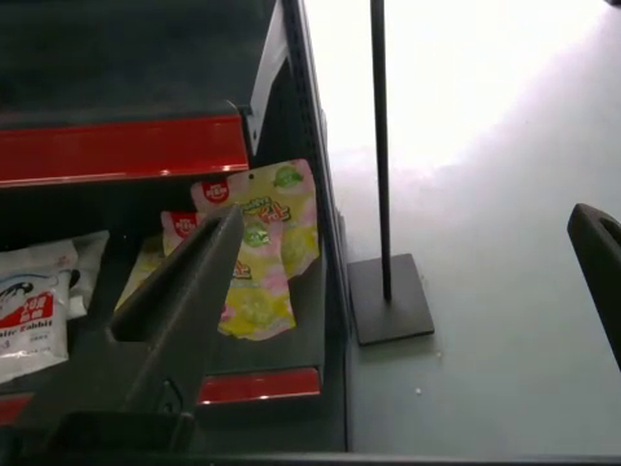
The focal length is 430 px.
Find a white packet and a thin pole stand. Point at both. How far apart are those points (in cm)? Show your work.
White packet: pixel (23, 337), depth ≈ 63.7 cm
Thin pole stand: pixel (391, 310), depth ≈ 120.9 cm
Offset across the image ≈ 57.5 cm
Depth offset = 120.9 - 63.7 = 57.2 cm
Distance = √(offset across the image² + depth offset²) = √(57.5² + 57.2²) = 81.1 cm
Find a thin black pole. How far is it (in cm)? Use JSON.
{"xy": [379, 133], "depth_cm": 85.3}
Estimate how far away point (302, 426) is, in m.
0.936
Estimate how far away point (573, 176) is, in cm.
167.1
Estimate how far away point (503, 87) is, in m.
2.011
